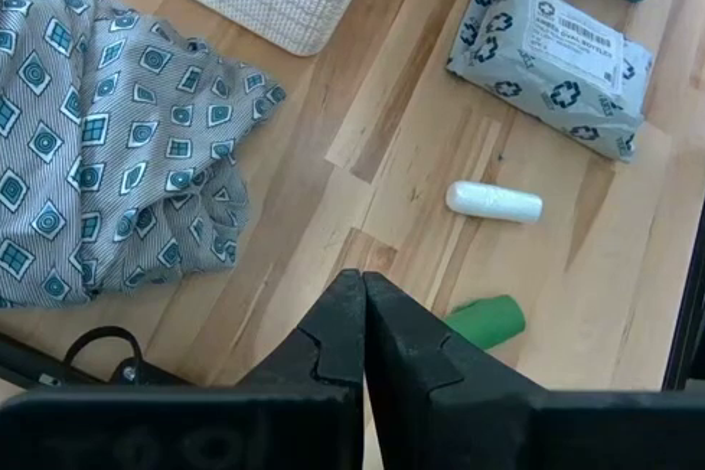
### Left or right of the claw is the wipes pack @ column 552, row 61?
Right

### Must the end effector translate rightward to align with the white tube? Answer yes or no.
Yes

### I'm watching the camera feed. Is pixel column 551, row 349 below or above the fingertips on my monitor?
Below

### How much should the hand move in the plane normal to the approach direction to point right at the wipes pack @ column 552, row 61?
Right by 18 centimetres, up by 4 centimetres

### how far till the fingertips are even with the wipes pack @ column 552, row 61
Approximately 32 centimetres

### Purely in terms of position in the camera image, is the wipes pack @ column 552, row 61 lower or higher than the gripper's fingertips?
Higher

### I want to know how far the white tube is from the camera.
Approximately 38 centimetres

